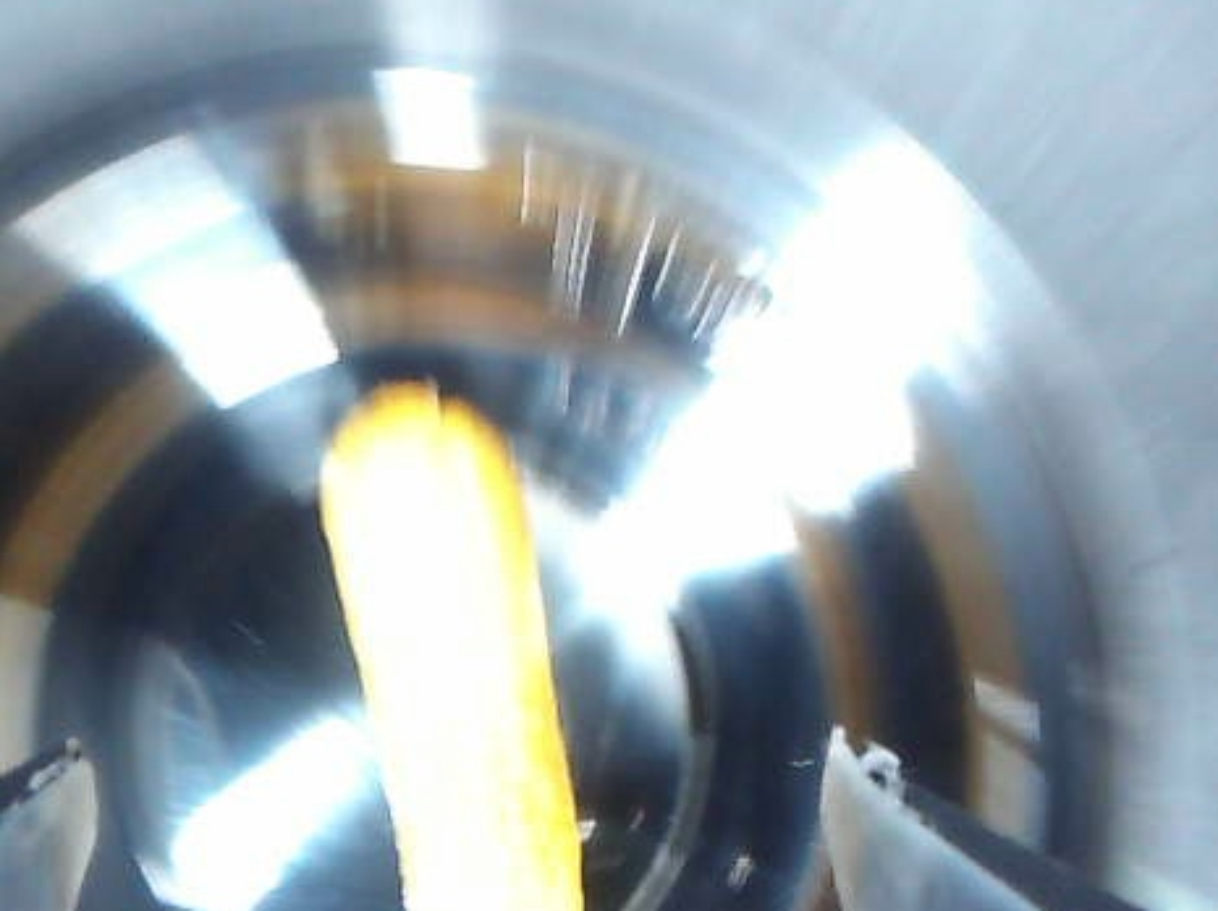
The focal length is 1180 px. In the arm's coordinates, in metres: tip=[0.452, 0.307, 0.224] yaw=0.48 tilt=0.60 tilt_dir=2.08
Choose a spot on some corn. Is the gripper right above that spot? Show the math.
Corn: pixel (451, 723)
Going straight down, the gripper lands at: (486, 793)
Error right in the picture ≈ -0.007 m
Error up in the picture ≈ 0.014 m
Picture right, in the arm's axes = (cos(yaw), sin(yaw)) = (cos(0.48), sin(0.48)) = (0.887, 0.462)
Picture up, in the arm's axes = (-sin(yaw), cos(yaw)) = (-0.462, 0.887)
Move = error right × picture right + error up × picture up = -0.007 × (0.887, 0.462) + 0.014 × (-0.462, 0.887) = (-0.013, 0.009) m
New position = tip + move = (0.452, 0.307) + (-0.013, 0.009) = (0.439, 0.316) m
Distance to move = √((-0.013)² + 0.009²) = 0.016 m
Lined up (within 0.02 m)? 0.016 < 0.02, so yes
